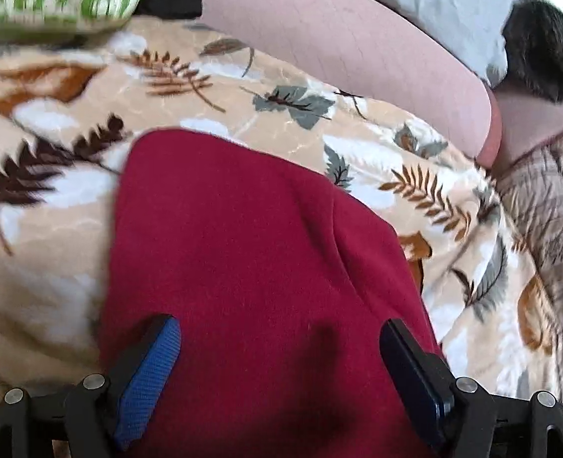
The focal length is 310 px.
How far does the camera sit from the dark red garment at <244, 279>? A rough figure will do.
Around 15 centimetres.
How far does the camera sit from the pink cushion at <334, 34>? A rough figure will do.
Around 41 centimetres.
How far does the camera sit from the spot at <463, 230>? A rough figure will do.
Around 37 centimetres.
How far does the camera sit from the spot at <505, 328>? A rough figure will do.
Around 30 centimetres.
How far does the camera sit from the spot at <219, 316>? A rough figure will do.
Around 13 centimetres.
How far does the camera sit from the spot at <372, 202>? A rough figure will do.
Around 32 centimetres.
